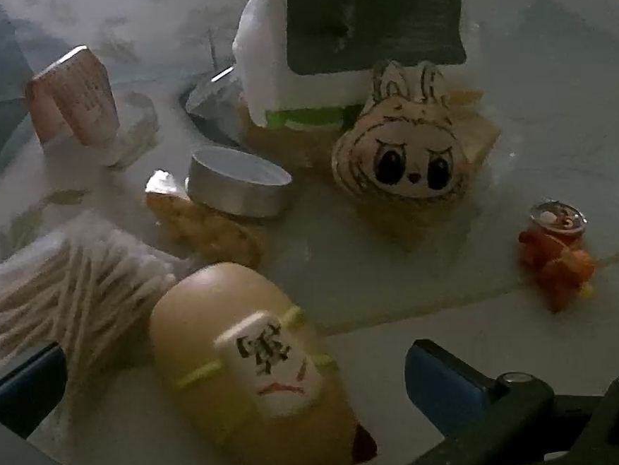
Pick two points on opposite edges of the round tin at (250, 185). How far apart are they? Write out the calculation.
Physical size ≈ 3.8 cm
Edge pixels: (188, 171), (289, 195)
Size in pixels = √((289 − 188)² + (195 − 171)²) = 104 px
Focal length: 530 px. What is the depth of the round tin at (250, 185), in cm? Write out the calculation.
Depth = focal length × physical size ÷ size in pixels = 530 × 3.8 ÷ 104 = 19.4 cm
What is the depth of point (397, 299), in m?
0.20
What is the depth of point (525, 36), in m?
0.31
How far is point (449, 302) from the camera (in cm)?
20.0
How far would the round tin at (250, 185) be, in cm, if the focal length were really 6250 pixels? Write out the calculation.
Depth = focal length × physical size ÷ size in pixels = 6250 × 3.8 ÷ 104 = 228.4 cm
